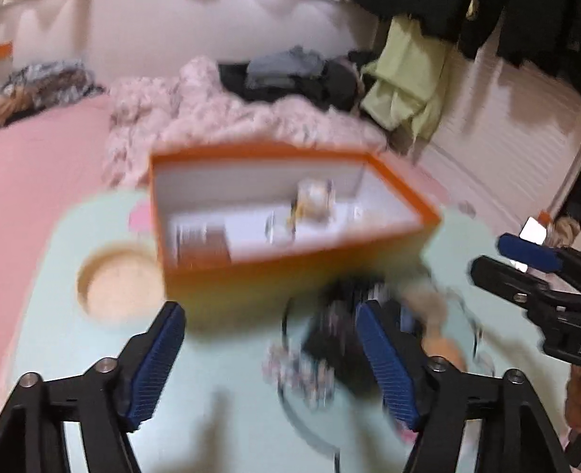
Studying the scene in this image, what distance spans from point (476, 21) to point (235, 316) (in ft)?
3.24

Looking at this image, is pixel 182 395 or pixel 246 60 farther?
pixel 246 60

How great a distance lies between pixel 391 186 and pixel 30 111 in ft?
4.43

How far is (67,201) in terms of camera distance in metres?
0.51

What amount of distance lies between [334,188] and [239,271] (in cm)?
20.0

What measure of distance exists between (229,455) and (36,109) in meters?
1.37

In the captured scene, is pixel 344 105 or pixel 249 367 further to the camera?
pixel 344 105

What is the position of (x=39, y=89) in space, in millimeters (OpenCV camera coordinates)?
(-1013, -592, 754)

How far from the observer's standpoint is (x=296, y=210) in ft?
0.99

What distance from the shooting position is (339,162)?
1.029 ft

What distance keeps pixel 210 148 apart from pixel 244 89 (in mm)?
830

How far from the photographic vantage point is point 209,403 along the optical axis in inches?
6.10

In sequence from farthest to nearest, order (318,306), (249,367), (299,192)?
(299,192) → (318,306) → (249,367)

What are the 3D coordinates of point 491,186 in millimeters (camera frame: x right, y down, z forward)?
(670, -157, 802)

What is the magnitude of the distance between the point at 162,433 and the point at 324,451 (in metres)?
0.10

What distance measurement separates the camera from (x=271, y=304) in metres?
0.20

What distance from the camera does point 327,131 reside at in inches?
33.47

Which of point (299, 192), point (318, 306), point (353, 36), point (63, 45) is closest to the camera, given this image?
point (318, 306)

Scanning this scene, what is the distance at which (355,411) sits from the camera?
0.17m

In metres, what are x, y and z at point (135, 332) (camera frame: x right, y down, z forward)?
(-0.104, 0.067, 0.173)

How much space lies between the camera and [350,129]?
1.05 meters

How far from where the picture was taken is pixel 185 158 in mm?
233

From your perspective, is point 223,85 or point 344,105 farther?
point 344,105
